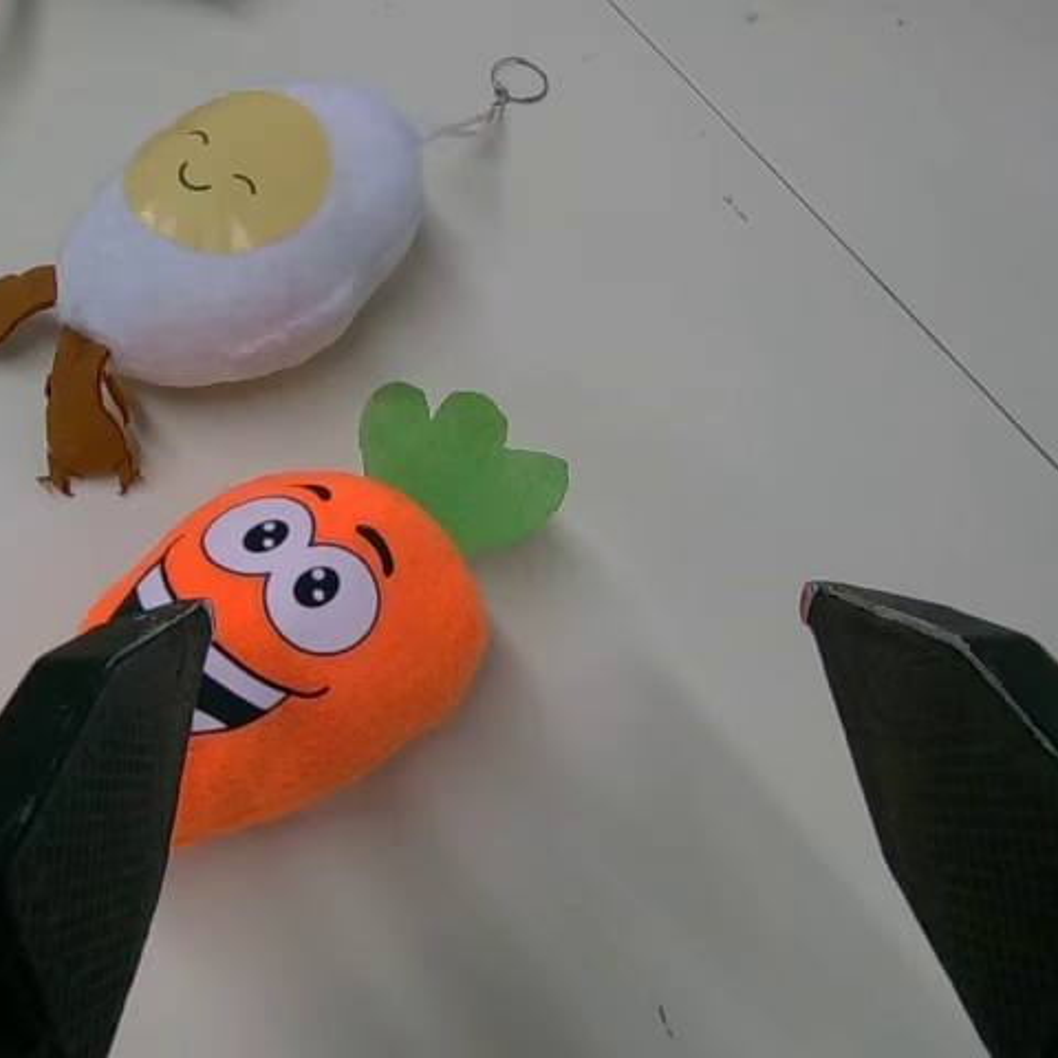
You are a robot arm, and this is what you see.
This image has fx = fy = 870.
The true width of the white egg plush is 6 centimetres.
Of the white egg plush and the orange plush toy, the camera is farther from the white egg plush.
The longest visible dimension of the white egg plush is 10 centimetres.
